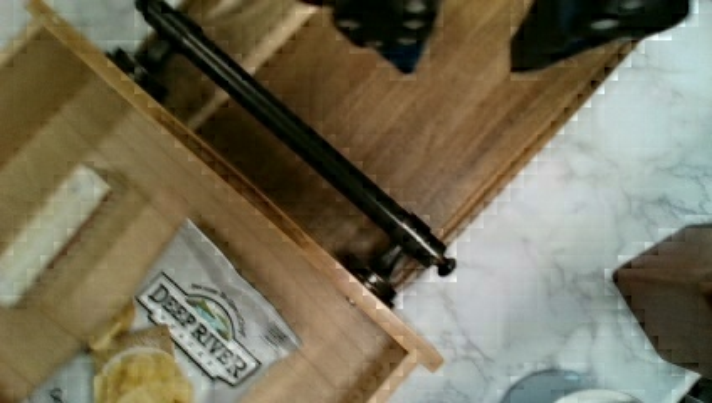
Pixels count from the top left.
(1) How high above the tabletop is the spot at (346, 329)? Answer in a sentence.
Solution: Its height is 32 mm.
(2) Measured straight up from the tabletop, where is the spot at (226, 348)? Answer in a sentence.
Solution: It's 62 mm up.
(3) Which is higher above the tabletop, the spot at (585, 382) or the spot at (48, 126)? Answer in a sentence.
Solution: It's the spot at (48, 126).
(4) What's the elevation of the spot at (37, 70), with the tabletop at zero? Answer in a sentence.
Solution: Its height is 81 mm.
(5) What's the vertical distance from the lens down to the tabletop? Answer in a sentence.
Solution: It's 442 mm up.
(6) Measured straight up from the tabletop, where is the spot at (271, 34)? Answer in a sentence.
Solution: It's 15 mm up.
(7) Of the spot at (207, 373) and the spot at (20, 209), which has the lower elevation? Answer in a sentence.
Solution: It's the spot at (20, 209).
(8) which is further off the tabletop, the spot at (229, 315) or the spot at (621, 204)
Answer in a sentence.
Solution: The spot at (229, 315) is higher.
